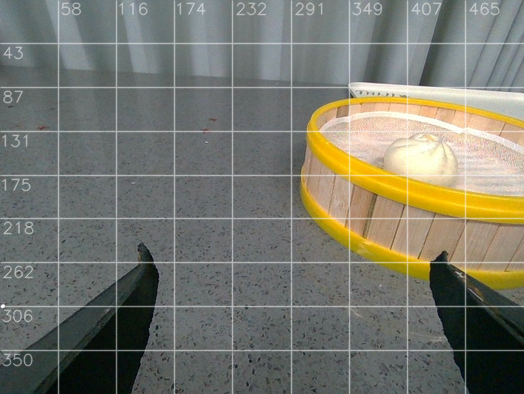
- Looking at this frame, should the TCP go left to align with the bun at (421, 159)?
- nope
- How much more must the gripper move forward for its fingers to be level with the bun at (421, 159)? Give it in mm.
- about 158 mm
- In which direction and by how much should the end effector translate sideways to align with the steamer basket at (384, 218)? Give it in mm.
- 71 mm right
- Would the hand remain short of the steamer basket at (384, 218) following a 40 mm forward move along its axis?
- yep
